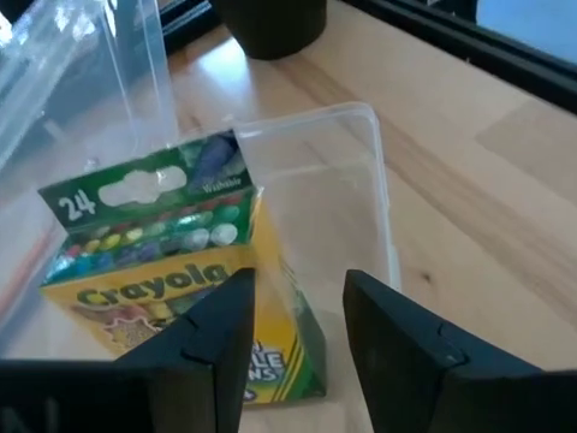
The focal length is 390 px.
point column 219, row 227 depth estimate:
11 centimetres
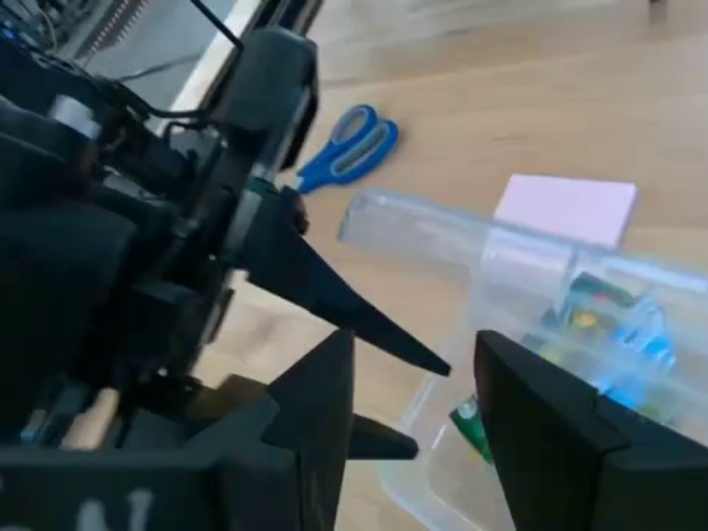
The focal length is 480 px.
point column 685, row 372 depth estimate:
22 centimetres
